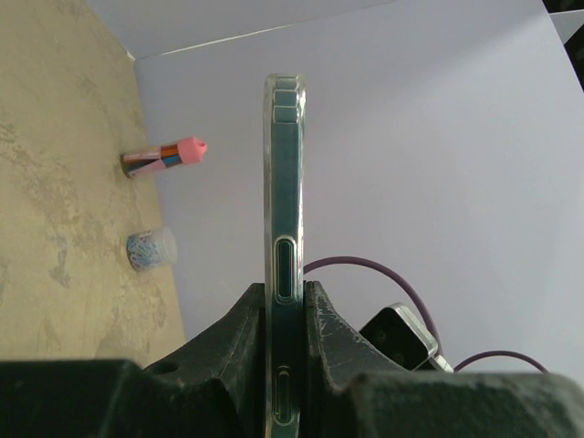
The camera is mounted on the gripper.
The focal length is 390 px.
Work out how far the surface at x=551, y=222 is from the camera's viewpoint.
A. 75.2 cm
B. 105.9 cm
A
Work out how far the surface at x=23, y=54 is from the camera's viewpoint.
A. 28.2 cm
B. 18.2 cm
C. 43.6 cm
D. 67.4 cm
C
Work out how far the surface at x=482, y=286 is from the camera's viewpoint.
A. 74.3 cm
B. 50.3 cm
A
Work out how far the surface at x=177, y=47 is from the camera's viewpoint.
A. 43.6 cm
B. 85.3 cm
B
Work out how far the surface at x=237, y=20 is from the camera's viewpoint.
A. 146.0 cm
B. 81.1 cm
B
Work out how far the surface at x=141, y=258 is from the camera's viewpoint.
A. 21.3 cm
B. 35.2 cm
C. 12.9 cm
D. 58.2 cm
D
